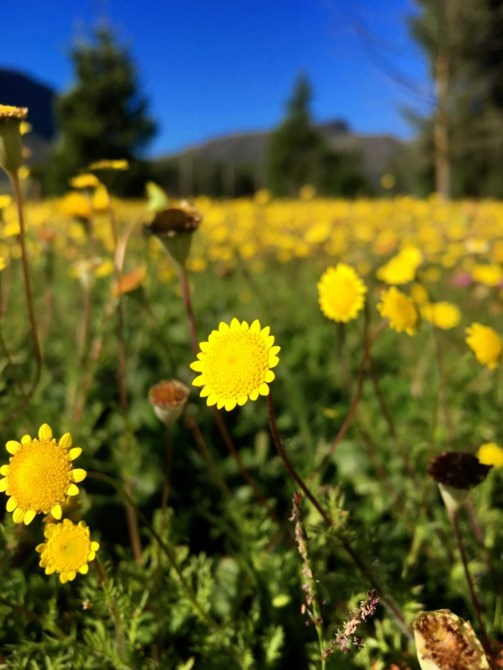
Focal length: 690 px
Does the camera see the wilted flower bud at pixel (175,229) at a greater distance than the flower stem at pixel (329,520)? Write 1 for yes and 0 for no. 1
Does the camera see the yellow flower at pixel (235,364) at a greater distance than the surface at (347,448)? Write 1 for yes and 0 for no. 0
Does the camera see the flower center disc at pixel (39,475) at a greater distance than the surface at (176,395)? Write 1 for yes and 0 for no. 0
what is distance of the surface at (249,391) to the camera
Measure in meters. 0.178m.
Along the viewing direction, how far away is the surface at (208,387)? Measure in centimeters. 18.3cm.
